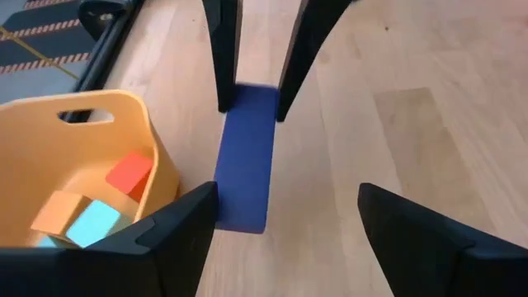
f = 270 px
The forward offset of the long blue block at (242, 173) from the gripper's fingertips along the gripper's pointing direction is 1.0 centimeters.
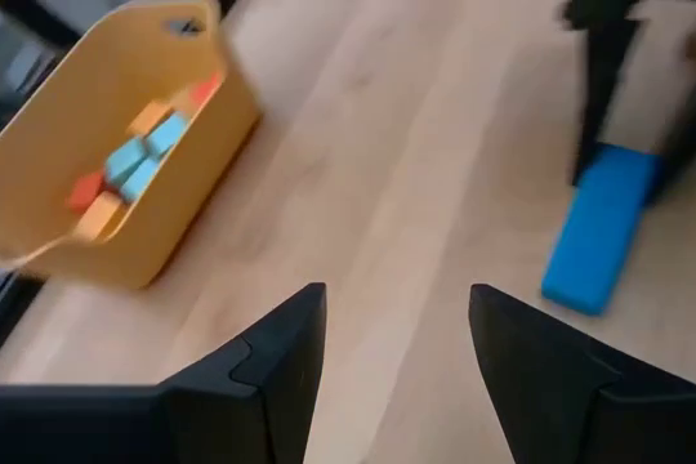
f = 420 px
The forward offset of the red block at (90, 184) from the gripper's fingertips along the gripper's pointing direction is 20.7 centimeters.
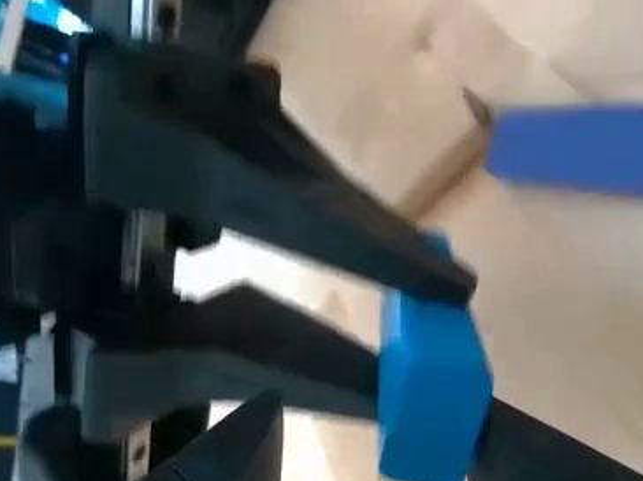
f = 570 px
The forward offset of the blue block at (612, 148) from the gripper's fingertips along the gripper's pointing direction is 8.4 centimeters.
